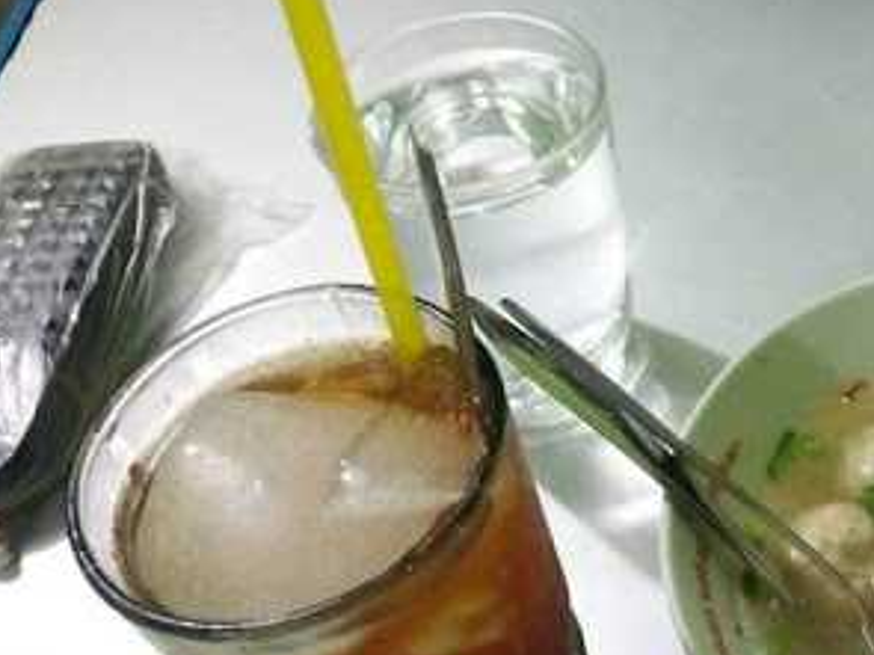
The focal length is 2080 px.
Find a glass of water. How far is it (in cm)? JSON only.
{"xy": [508, 176], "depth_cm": 53.7}
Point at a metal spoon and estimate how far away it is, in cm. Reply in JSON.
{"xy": [727, 514], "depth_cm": 49.6}
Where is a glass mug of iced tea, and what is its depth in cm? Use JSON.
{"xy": [342, 603], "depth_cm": 39.1}
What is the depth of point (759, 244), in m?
0.628
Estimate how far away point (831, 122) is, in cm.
67.0
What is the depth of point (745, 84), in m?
0.687
